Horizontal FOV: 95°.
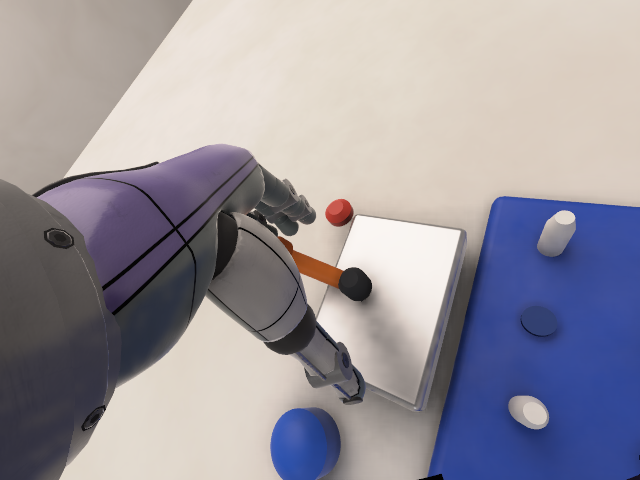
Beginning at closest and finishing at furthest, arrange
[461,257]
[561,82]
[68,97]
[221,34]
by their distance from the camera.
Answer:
[461,257], [561,82], [221,34], [68,97]

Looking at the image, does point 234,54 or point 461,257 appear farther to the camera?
point 234,54

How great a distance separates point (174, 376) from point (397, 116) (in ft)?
1.36

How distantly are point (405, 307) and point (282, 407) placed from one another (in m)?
0.15

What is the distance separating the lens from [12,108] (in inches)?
48.86

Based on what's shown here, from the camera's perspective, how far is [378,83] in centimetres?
41.1

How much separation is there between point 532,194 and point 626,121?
0.10 meters

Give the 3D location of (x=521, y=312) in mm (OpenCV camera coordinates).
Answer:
(145, 52, 212)

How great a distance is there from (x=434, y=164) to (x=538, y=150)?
0.09m

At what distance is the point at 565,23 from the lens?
0.32m

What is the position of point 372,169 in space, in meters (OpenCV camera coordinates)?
(0.062, -0.084, 0.350)

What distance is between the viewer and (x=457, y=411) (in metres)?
0.20

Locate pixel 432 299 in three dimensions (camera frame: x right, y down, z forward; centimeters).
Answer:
(8.4, 4.4, 21.9)

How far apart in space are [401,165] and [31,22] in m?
1.80

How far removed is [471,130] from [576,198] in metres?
0.12

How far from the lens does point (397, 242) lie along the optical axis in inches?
9.87

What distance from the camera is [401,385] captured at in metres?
0.20

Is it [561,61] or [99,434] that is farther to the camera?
[99,434]

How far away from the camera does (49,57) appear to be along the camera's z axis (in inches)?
51.44

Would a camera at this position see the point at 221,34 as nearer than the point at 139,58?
Yes

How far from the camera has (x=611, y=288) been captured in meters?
0.20

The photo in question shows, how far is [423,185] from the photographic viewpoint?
1.023ft

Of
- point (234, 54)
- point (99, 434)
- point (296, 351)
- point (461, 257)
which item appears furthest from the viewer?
point (234, 54)
